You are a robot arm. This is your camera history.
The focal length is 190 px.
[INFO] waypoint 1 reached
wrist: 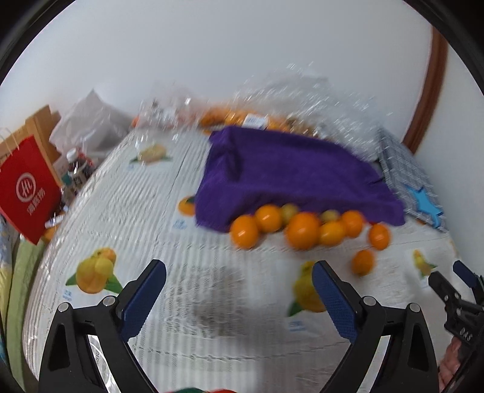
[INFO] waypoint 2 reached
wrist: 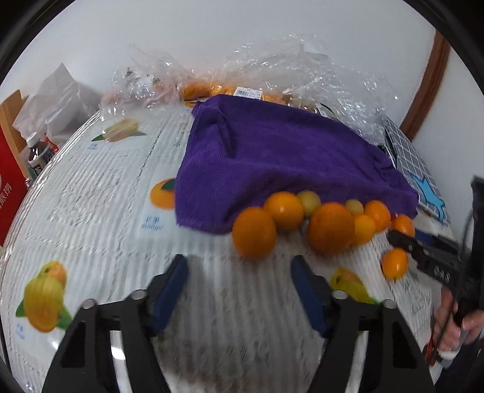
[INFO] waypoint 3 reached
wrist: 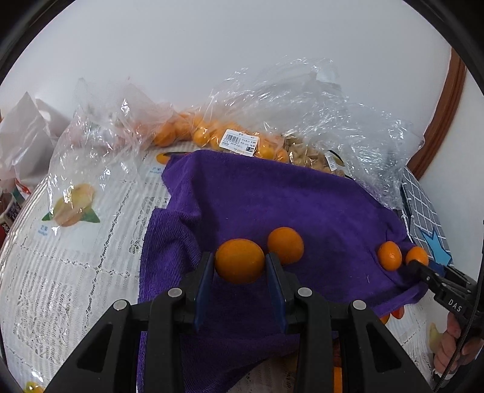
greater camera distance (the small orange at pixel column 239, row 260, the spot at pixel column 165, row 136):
The spot at pixel column 165, row 136
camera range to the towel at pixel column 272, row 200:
0.23 meters
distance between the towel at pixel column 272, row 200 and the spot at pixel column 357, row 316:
0.18 meters
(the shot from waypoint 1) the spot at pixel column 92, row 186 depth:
0.25 meters
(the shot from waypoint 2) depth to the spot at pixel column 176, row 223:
0.13 meters
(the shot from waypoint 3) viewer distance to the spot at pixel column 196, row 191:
0.18 meters
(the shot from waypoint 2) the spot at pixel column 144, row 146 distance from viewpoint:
0.20 meters
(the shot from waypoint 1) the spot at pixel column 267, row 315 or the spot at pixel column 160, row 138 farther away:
The spot at pixel column 160, row 138
